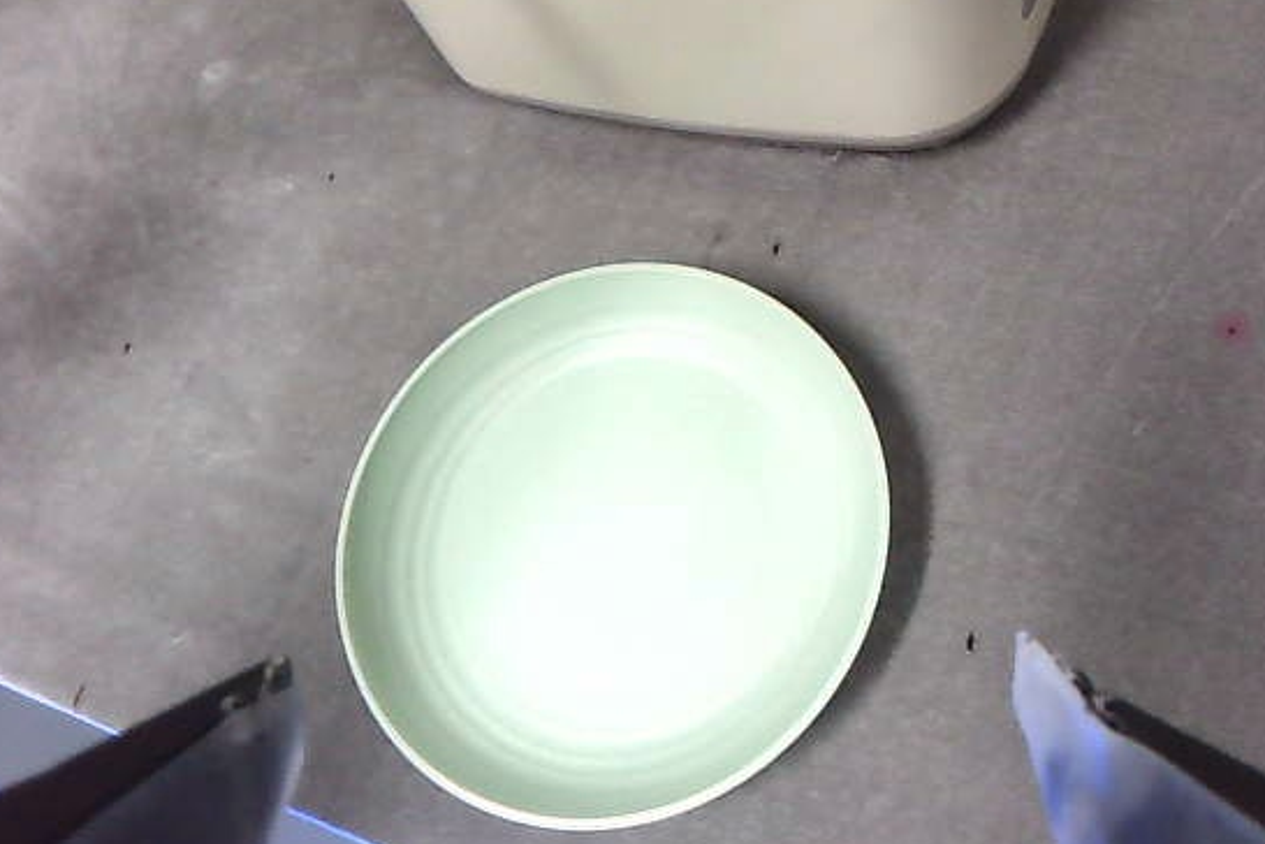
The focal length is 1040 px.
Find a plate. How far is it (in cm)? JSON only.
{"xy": [612, 543], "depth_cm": 37.4}
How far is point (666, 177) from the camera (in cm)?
42.3
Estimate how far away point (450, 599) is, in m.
0.381
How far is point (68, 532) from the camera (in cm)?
45.1
